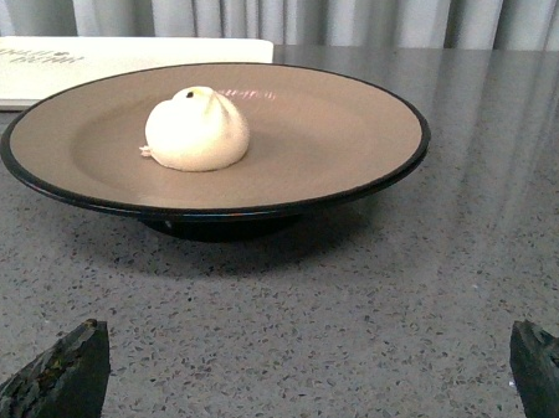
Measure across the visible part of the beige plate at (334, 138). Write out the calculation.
Actual size ≈ 21.3 cm
Opposite edges: (1, 142), (427, 142)
Apparent size = 427 − 1 = 426 px
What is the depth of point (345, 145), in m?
0.297
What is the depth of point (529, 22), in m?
0.661
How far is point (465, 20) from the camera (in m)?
0.674
